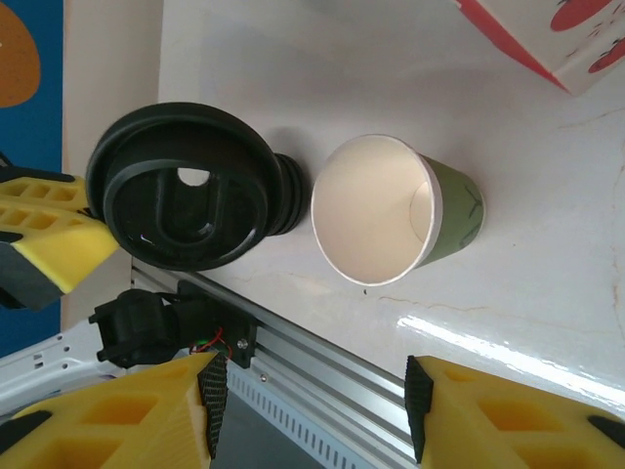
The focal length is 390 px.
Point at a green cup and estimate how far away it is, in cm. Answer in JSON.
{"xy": [394, 210], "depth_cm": 30.9}
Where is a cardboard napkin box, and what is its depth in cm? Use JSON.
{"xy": [569, 41], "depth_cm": 17.5}
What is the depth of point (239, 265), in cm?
50.8
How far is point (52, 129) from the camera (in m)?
0.635
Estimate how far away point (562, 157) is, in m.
0.246
